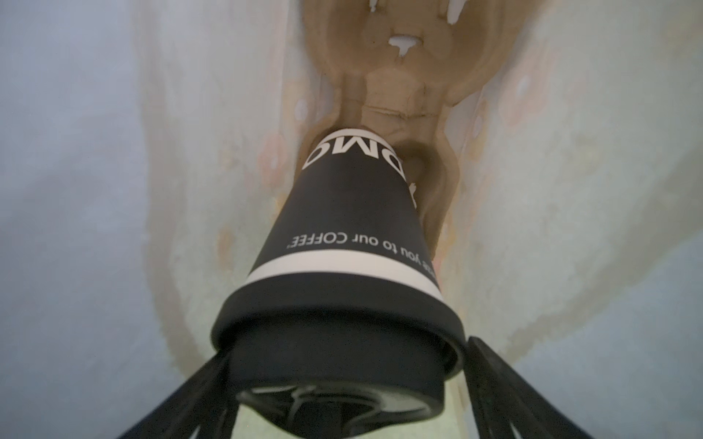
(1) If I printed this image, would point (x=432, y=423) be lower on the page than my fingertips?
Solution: Yes.
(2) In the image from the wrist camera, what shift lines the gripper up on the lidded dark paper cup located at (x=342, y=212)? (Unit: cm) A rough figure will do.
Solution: 0 cm to the left and 4 cm up, then it's aligned.
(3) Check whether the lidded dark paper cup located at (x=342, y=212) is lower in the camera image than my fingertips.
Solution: No.
